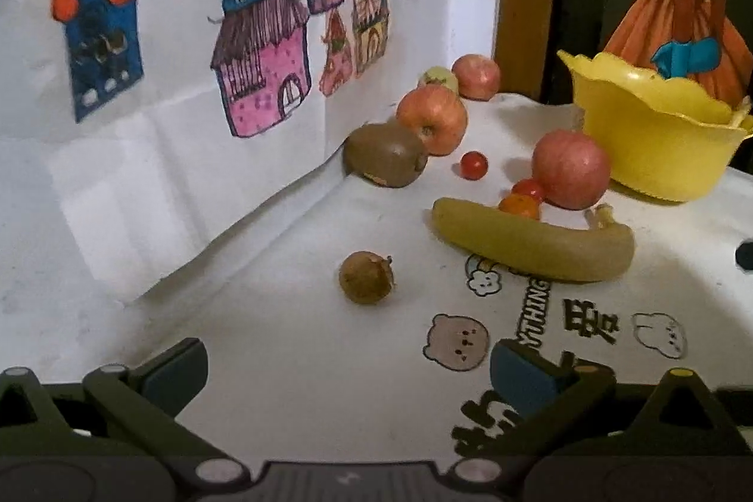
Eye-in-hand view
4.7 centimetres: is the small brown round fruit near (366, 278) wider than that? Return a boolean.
false
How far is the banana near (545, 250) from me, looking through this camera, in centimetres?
Roughly 24.9 centimetres from the viewpoint.
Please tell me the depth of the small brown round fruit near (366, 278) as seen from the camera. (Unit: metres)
Approximately 0.229 metres.
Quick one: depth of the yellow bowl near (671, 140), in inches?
About 11.2 inches.
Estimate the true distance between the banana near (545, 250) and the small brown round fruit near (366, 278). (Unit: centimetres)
11.2 centimetres
